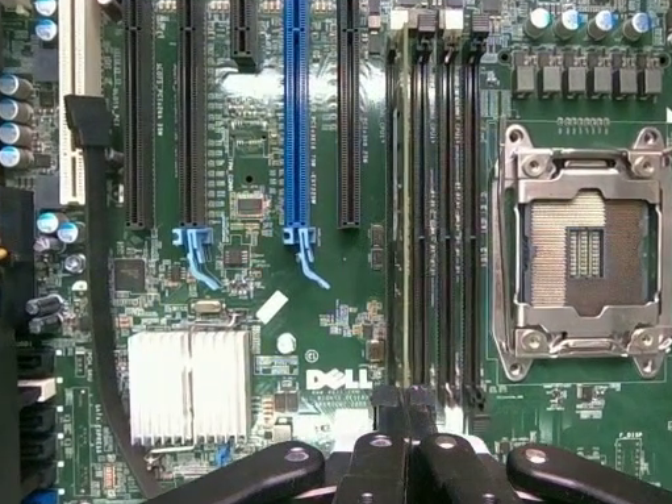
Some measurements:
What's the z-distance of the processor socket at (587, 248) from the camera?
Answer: 20.3 cm
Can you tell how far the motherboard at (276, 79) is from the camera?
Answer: 20.5 cm
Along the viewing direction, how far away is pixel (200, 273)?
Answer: 19.1 cm
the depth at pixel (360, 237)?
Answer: 20.6 cm
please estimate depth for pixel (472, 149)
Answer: 20.2 cm
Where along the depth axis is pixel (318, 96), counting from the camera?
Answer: 20.4 cm
